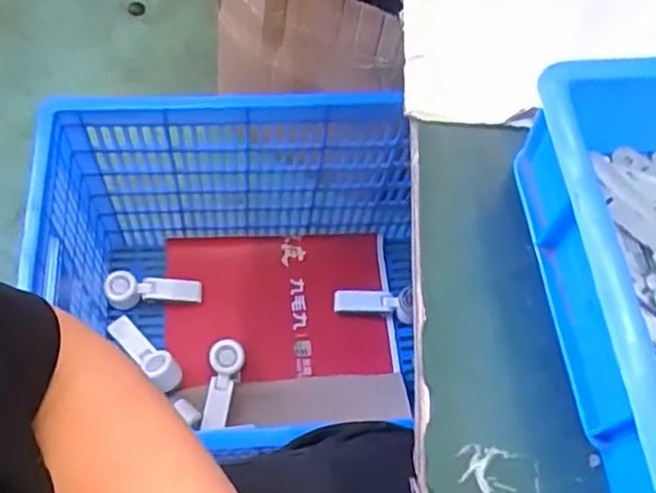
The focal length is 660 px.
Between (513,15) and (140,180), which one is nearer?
(513,15)

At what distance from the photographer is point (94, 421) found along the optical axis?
12.98 inches

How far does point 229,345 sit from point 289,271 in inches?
7.91

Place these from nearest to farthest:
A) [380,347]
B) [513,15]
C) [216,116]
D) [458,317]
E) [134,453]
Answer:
[134,453]
[458,317]
[513,15]
[216,116]
[380,347]

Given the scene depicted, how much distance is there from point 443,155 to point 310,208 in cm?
70.0

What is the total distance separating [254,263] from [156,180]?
0.26 m

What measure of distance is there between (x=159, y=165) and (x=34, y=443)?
72.7cm

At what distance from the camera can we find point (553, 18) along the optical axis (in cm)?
57.8

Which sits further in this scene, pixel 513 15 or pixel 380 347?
pixel 380 347

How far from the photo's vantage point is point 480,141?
1.607ft

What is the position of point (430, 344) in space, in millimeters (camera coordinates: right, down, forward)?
(65, 62, 421)

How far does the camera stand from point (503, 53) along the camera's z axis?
571mm

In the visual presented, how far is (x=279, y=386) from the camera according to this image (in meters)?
1.15

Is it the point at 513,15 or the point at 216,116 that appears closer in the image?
the point at 513,15

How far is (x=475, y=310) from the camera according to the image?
0.43m

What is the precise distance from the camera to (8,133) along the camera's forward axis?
1.32 metres

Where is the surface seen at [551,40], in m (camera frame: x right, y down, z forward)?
(0.191, -0.177, 0.581)

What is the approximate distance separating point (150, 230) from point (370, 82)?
467mm

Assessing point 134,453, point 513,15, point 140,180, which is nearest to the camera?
point 134,453

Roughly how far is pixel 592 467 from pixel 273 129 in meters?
0.67

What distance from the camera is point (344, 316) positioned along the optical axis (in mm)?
1201

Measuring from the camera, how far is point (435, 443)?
393mm

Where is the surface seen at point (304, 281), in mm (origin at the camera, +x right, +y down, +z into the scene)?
(-46, 66, 1232)
